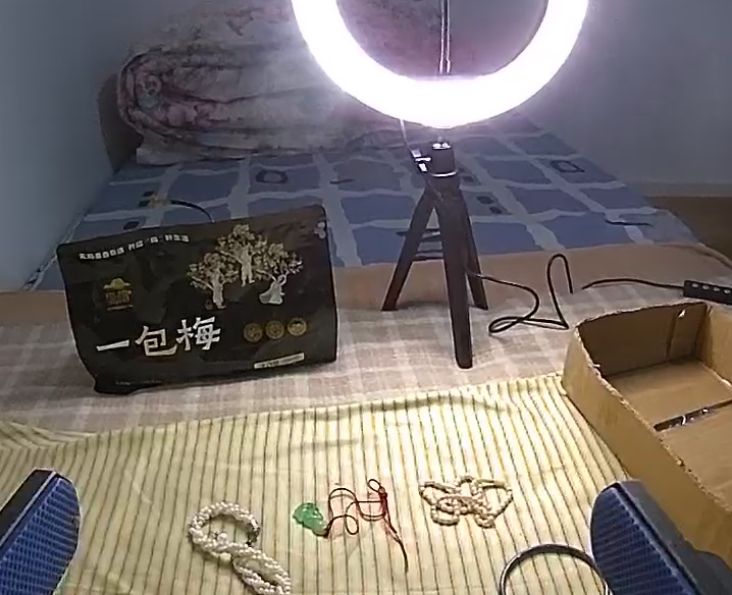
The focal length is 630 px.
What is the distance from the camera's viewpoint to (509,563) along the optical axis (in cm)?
37.1

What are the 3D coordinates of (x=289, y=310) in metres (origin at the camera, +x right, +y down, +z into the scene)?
(-0.068, 0.011, 0.559)

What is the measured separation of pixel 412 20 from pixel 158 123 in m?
0.564

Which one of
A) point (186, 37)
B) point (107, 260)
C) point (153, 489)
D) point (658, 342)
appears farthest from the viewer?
point (186, 37)

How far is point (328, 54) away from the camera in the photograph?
486 mm

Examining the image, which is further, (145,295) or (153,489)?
(145,295)

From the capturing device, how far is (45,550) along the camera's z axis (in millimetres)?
90

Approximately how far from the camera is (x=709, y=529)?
337mm

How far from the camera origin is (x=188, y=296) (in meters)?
0.535

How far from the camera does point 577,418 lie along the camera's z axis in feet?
1.660

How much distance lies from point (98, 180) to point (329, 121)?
0.494 meters

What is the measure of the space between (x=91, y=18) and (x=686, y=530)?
129.0 centimetres

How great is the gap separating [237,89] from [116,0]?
0.419 m

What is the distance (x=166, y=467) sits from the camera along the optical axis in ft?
1.505

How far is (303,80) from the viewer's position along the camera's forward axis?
124.2 cm

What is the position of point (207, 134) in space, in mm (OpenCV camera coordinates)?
(-326, -338, 1248)

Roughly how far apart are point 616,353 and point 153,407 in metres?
0.416

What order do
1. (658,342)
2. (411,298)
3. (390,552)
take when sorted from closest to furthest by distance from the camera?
(390,552), (658,342), (411,298)

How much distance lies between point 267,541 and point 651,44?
6.429 ft

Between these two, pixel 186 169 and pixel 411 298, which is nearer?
pixel 411 298

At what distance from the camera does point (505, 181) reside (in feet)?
3.712

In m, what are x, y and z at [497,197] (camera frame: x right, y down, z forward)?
(0.225, -0.172, 1.055)

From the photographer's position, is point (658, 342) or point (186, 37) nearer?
point (658, 342)
